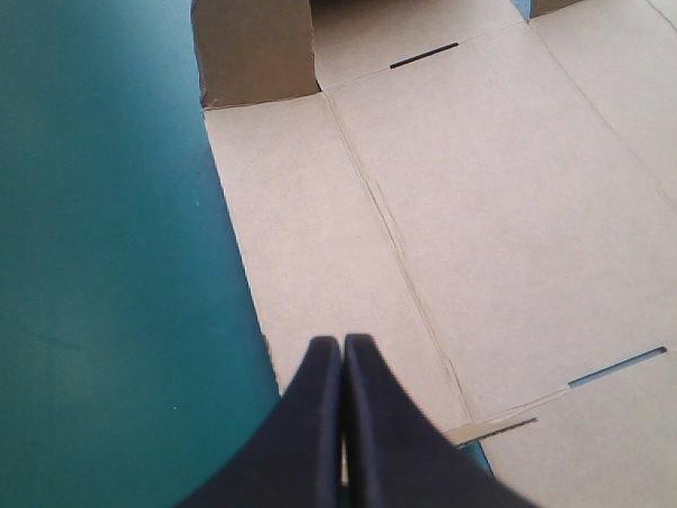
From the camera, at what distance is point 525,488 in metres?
0.29

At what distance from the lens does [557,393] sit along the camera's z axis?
31.0 centimetres

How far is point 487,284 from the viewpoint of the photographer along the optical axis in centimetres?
34.3

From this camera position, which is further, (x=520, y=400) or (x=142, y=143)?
(x=142, y=143)

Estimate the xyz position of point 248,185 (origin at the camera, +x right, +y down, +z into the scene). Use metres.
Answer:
(-0.065, -0.050, 0.397)

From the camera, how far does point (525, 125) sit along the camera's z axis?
0.40 metres

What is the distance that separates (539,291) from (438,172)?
0.348 feet

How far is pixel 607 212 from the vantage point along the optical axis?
1.172 ft

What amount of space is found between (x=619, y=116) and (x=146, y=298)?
34.8 cm

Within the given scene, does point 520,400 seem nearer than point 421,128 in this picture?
Yes

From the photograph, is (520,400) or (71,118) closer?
(520,400)

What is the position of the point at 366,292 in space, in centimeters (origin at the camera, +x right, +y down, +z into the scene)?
(1.8, 2.4, 34.9)

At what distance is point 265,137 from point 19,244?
190mm

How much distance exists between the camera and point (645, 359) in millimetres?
315

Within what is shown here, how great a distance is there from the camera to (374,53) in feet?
1.46

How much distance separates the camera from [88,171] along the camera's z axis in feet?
1.38

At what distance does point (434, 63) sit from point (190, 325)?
0.27m

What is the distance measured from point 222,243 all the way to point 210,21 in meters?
0.15

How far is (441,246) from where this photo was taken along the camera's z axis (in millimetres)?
359

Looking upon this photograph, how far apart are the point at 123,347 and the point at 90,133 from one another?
18.9cm

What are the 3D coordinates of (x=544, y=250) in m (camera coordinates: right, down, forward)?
(0.130, -0.003, 0.350)
